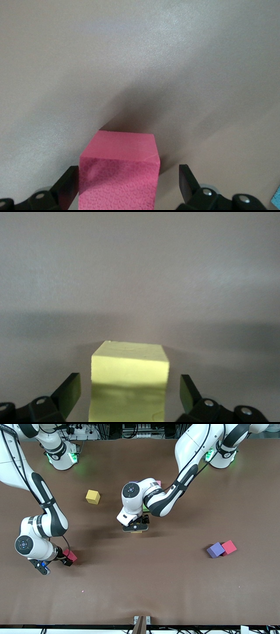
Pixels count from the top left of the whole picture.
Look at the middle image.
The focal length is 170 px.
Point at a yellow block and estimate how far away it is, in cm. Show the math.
Position in the image: (129, 380)
Endpoints: (91, 381), (166, 384)
Apparent size = √((166 − 91)² + (384 − 381)²) = 75 px
Actual size ≈ 5.9 cm
Distance = focal length × actual size / apparent size = 170 × 5.9 / 75 = 13.4 cm
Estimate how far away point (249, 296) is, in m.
0.186
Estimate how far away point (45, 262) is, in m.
0.185
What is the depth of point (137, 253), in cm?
18.4
